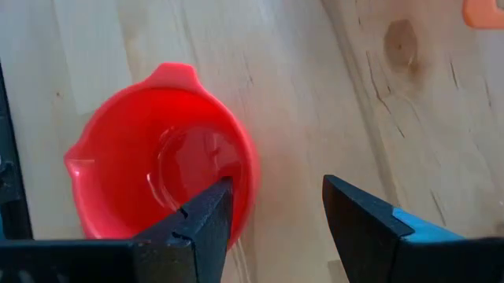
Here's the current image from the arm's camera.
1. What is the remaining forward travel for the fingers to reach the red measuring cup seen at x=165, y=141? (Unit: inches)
1.6 inches
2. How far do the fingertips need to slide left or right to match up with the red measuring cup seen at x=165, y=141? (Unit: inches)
left by 2.5 inches
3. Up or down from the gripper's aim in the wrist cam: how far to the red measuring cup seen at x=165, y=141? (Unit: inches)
up by 0.2 inches
